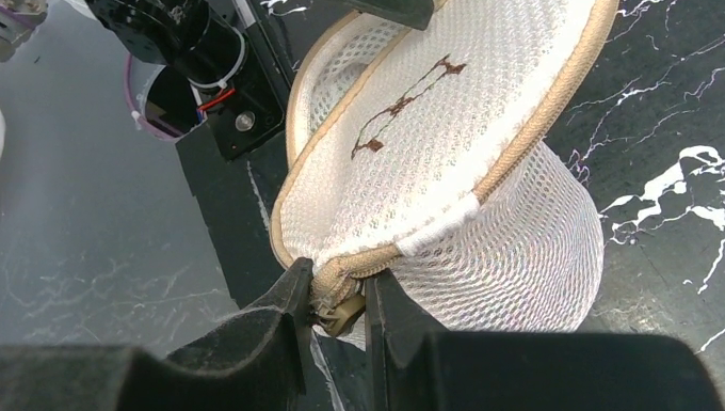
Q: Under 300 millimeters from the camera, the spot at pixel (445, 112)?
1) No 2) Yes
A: 2
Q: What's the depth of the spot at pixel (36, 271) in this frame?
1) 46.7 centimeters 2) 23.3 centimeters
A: 1
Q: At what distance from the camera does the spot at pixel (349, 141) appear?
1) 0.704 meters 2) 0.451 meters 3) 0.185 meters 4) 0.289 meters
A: 3
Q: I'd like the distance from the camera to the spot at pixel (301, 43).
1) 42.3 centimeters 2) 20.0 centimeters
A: 1
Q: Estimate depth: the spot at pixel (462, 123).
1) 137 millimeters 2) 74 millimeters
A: 1
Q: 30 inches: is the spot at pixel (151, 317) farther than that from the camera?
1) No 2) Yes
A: 1
